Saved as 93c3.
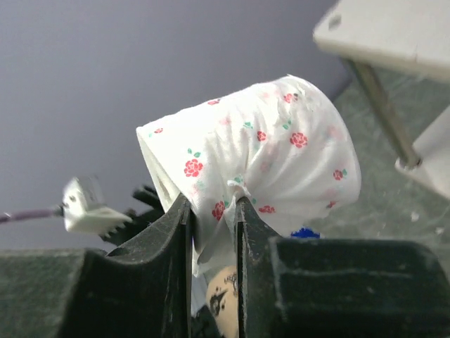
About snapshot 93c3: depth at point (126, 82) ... 50.9 centimeters
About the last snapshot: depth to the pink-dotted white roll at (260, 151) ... 14.2 centimeters
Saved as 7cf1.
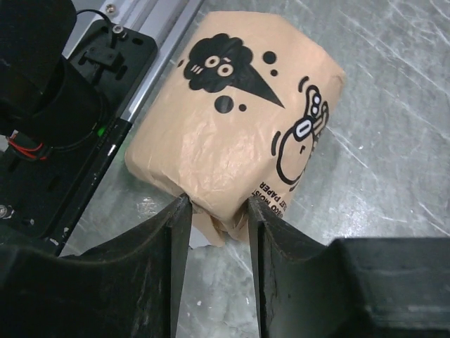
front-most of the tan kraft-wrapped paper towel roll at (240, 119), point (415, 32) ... the tan kraft-wrapped paper towel roll at (240, 119)
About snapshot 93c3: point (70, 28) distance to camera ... 44.0 centimeters
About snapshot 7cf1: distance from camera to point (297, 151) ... 15.2 centimeters
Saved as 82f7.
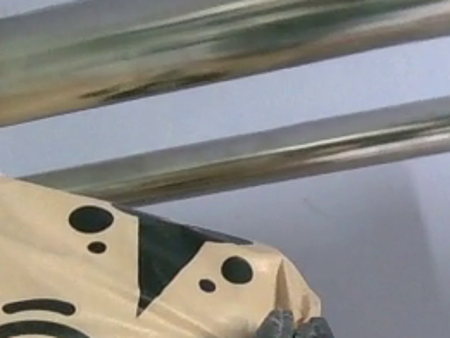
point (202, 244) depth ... 16.0 centimeters
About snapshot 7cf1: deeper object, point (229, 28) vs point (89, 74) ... point (89, 74)
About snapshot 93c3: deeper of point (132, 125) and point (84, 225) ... point (132, 125)
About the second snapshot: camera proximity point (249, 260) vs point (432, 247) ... point (432, 247)
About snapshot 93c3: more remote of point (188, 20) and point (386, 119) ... point (188, 20)
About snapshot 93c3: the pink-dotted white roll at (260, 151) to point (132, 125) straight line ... 46.9 centimeters
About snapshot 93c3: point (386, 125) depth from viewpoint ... 35.7 centimeters
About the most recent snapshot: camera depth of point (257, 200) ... 40.8 centimeters
